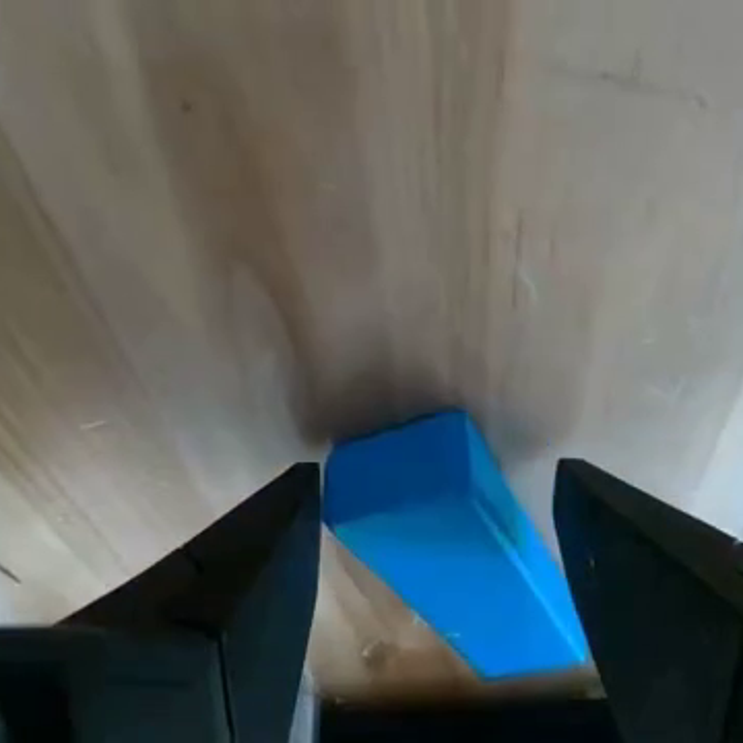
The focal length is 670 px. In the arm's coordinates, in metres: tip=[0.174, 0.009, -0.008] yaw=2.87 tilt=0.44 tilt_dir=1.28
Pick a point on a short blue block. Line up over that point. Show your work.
Short blue block: at (430, 525)
Where the gripper would land: (448, 487)
Error right in the image ≈ -0.004 m
Error up in the image ≈ 0.004 m
Image right, in the arm's axes = (cos(yaw), sin(yaw)) = (cos(2.87), sin(2.87)) = (-0.963, 0.268)
Image up, in the arm's axes = (-sin(yaw), cos(yaw)) = (-0.268, -0.963)
Move = error right · image right + error up · image up = -0.004 · (-0.963, 0.268) + 0.004 · (-0.268, -0.963) = (0.003, -0.005) m
New position = tip + move = (0.174, 0.009) + (0.003, -0.005) = (0.177, 0.004) m
Length of the move = √(0.003² + (-0.005)²) = 0.006 m
Already lined up (within 0.02 m)? 0.006 < 0.02, so yes
